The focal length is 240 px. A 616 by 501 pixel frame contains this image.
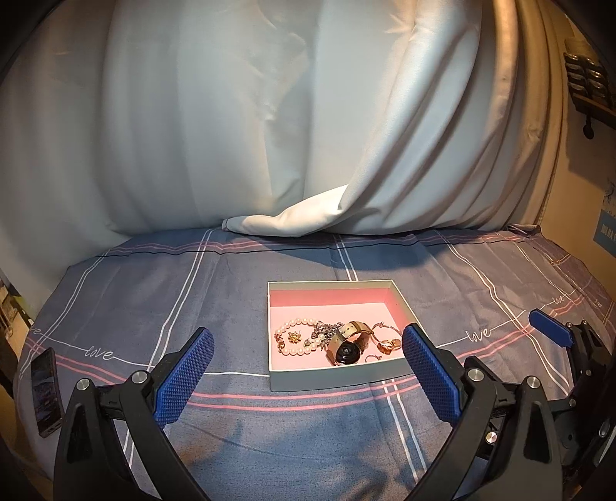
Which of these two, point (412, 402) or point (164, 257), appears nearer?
point (412, 402)

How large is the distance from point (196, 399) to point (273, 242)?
36.9 centimetres

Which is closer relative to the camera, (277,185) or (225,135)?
(225,135)

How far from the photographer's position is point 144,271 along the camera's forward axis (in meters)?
0.415

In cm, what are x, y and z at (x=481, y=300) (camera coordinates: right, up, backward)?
(35.0, -8.1, -37.9)

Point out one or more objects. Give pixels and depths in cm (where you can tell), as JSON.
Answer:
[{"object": "blue bedsheet", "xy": [216, 293], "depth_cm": 38.6}, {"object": "watch", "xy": [347, 343]}, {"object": "tangled chain", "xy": [323, 330]}, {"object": "pink-lined box", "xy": [335, 376], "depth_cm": 23.7}]

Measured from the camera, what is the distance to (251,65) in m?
0.297

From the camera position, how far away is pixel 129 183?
15.11 inches

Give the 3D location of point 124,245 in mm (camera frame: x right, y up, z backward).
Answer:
(-491, 37, -492)

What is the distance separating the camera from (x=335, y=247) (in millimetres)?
524

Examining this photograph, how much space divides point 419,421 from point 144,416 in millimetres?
283

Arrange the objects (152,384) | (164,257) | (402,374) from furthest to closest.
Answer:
(164,257)
(402,374)
(152,384)

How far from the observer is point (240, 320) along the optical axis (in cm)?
33.7

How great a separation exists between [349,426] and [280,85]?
20.90 inches

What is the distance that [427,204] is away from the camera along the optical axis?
457 mm

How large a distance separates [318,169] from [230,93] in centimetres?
22.7

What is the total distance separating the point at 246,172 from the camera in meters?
0.454

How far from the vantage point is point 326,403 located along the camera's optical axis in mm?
235
